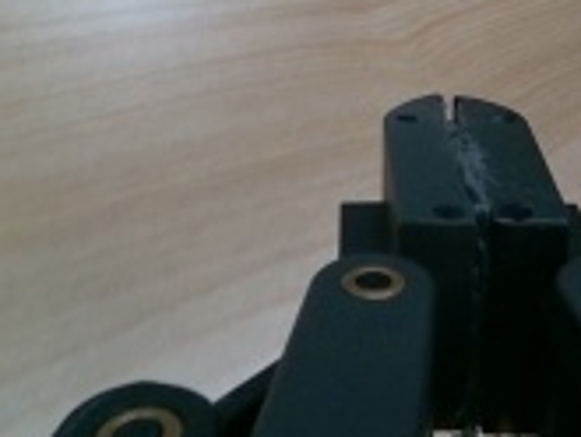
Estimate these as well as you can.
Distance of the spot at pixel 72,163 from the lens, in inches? About 7.1 inches.
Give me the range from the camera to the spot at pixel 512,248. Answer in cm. The depth is 7.9 centimetres.
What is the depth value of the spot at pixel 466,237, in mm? Close to 79 millimetres.
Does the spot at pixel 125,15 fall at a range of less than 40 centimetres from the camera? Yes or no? Yes.
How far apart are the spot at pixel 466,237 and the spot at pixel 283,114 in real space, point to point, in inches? They're about 4.7 inches apart.
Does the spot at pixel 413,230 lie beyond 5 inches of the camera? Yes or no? No.
